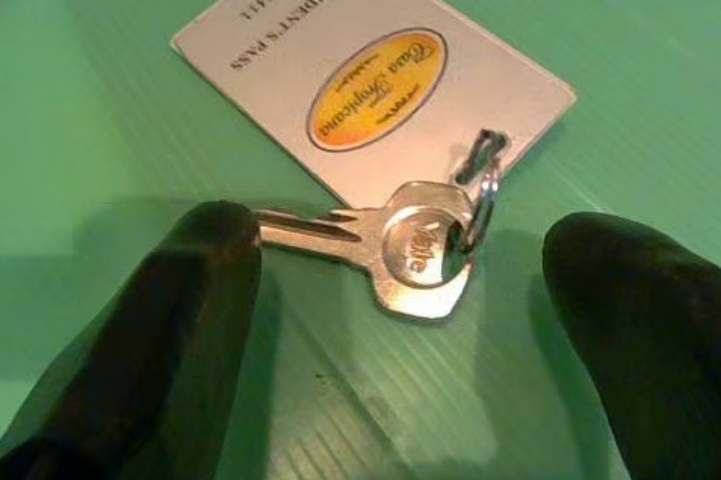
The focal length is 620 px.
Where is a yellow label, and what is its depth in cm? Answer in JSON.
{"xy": [380, 88], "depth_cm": 13.6}
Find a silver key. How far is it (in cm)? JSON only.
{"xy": [396, 240], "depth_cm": 11.7}
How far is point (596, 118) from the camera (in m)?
0.14
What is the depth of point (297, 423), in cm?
10.8
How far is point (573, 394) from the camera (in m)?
0.11
